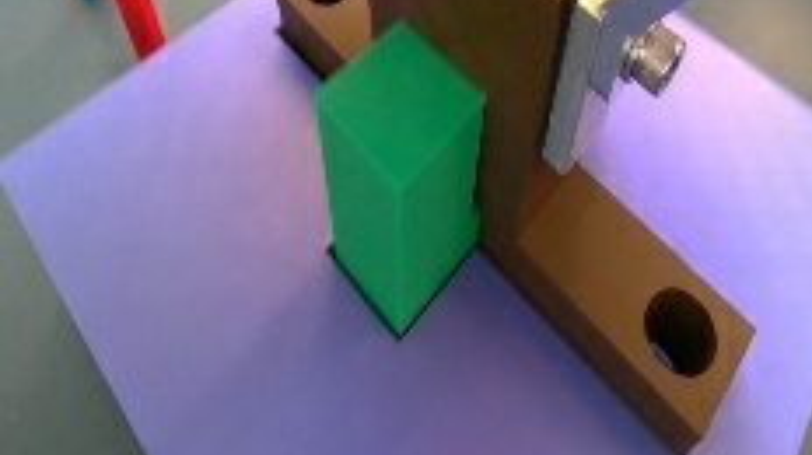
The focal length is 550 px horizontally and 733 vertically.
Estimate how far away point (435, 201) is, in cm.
13.7
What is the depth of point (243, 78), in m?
0.208
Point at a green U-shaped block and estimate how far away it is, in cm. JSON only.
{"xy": [400, 127], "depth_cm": 12.8}
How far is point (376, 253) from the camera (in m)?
0.144
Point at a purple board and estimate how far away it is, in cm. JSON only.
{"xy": [180, 218], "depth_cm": 17.7}
